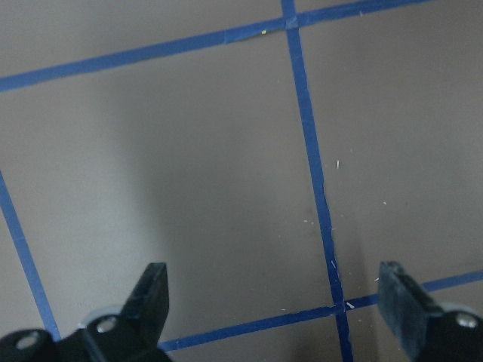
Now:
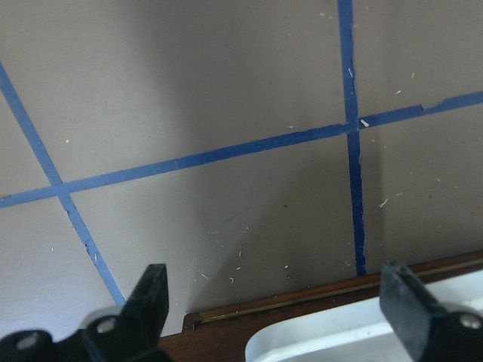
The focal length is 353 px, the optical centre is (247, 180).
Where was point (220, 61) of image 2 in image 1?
[221, 257]
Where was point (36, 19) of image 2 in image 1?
[69, 228]
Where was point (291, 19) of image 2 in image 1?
[280, 225]
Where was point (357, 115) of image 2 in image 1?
[342, 300]
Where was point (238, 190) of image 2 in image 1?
out of view
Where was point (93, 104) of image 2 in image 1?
[107, 293]
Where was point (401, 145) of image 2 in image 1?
[386, 325]
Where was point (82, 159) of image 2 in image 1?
hidden
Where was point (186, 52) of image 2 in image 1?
[191, 251]
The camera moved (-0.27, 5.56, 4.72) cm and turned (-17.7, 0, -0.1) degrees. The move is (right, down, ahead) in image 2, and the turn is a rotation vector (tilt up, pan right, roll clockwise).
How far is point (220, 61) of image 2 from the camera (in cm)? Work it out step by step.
Match in image 1: (221, 257)
Lens distortion: small
With the camera's turn undone = (221, 257) rotated by (17.7, 0, 0.1) degrees = (221, 147)
Parallax in y = 147 - 61 = 86 px
Pixels from centre = 147 - 180 = -33 px
Depth = (focal length * move down - pixels from centre * move ahead) / parallax = (353 * 5.56 - (-33) * 4.72) / 86 = (1962.68 - (-155.76)) / 86 = 2118.44 / 86 = 24.6 cm
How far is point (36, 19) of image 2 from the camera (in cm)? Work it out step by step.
Match in image 1: (69, 228)
Lens distortion: small
With the camera's turn undone = (69, 228) rotated by (17.7, 0, 0.1) degrees = (68, 118)
Parallax in y = 118 - 19 = 99 px
Pixels from centre = 118 - 180 = -62 px
Depth = (focal length * move down - pixels from centre * move ahead) / parallax = (353 * 5.56 - (-62) * 4.72) / 99 = (1962.68 - (-292.64)) / 99 = 2255.32 / 99 = 22.8 cm
